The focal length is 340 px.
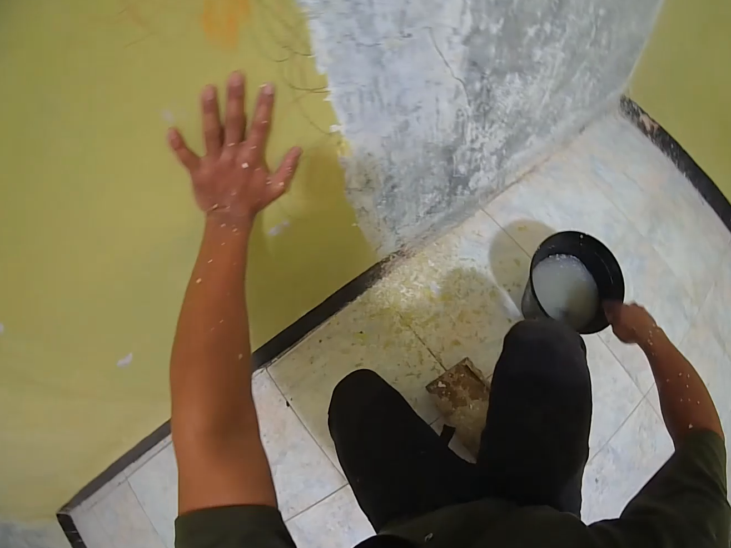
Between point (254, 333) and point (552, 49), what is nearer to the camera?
point (552, 49)

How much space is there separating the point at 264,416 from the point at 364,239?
0.567 m

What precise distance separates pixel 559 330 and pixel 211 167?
0.507 metres

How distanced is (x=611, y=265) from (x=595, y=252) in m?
0.051

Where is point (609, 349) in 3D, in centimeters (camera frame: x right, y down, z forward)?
(67.8, 21.3, 75.7)

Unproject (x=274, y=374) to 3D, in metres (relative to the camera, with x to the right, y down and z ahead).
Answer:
(-0.259, 0.279, 0.908)

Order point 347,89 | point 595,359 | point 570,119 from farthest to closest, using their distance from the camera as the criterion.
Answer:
point 570,119
point 595,359
point 347,89

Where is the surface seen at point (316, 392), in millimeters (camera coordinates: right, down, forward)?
(-135, 317, 877)

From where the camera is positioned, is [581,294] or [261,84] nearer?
[261,84]

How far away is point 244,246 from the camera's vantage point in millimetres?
361

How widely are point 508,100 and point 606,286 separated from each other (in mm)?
484

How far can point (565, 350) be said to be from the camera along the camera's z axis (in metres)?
0.423

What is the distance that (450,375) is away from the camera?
80.2 cm

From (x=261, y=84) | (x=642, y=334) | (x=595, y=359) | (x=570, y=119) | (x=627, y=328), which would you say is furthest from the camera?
(x=570, y=119)

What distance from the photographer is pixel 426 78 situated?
17.02 inches

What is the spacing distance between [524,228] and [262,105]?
32.93 inches

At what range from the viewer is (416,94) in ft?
1.480

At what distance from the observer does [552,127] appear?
82.3 centimetres

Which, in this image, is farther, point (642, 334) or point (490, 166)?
point (490, 166)

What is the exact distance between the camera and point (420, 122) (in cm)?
51.0

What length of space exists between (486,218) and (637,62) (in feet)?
2.898

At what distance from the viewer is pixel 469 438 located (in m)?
0.757

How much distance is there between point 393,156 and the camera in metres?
0.547
